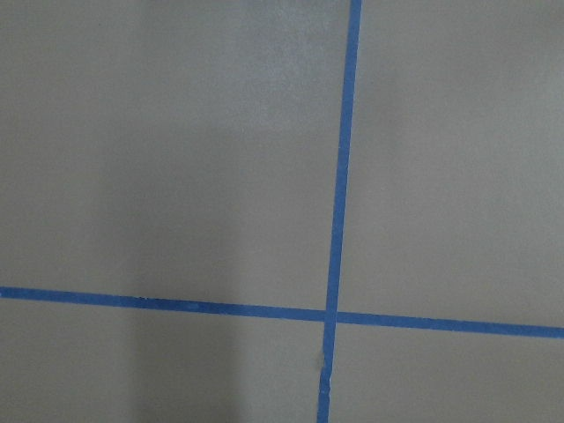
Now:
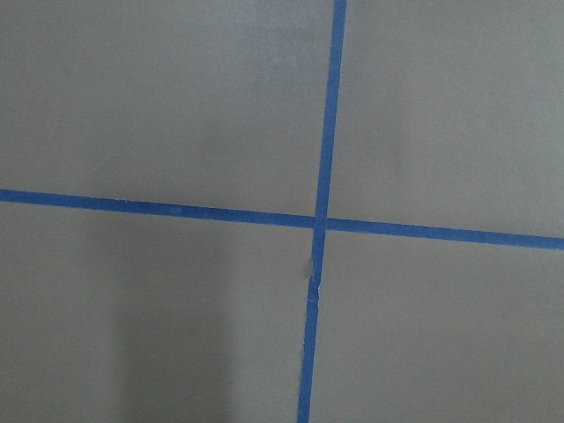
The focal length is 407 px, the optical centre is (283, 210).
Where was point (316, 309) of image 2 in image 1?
[328, 400]
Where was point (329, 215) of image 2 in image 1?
[338, 308]
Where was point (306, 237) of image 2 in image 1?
[317, 330]
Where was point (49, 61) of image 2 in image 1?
[72, 165]
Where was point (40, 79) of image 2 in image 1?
[63, 183]
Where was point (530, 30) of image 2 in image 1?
[528, 128]
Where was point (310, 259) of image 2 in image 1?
[321, 351]
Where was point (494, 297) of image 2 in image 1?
[498, 385]
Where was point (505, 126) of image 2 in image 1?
[505, 221]
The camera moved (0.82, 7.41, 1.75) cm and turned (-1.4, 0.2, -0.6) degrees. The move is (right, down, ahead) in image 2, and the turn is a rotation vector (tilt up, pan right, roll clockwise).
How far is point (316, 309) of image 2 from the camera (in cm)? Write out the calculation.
In image 1: (328, 400)
Lens distortion: small
With the camera's turn undone = (328, 400) rotated by (1.4, -0.2, 0.6) degrees = (324, 388)
Disparity in y = 388 − 309 = 79 px
Pixels from centre = 388 − 210 = 178 px
Depth = (focal length × move down − pixels from centre × move ahead) / disparity = (407 × 7.41 − 178 × 1.75) / 79 = (3015.87 − 311.5) / 79 = 2704.37 / 79 = 34.2 cm
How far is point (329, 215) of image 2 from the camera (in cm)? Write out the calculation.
In image 1: (338, 308)
Lens distortion: small
With the camera's turn undone = (338, 308) rotated by (1.4, -0.2, 0.6) degrees = (335, 298)
Disparity in y = 298 − 215 = 83 px
Pixels from centre = 298 − 210 = 88 px
Depth = (focal length × move down − pixels from centre × move ahead) / disparity = (407 × 7.41 − 88 × 1.75) / 83 = (3015.87 − 154) / 83 = 2861.87 / 83 = 34.5 cm
